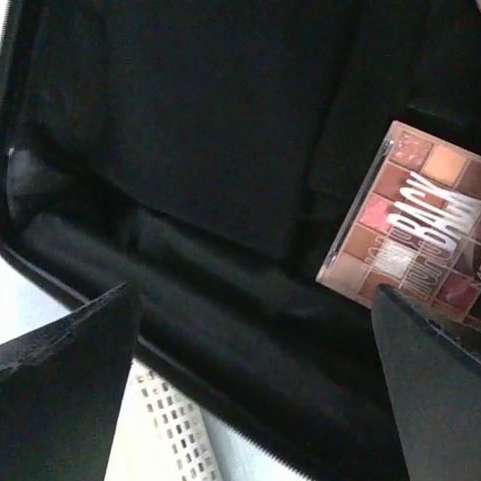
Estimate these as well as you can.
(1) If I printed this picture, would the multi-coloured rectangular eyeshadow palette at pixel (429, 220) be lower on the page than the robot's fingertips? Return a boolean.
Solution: False
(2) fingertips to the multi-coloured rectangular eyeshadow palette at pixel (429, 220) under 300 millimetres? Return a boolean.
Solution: True
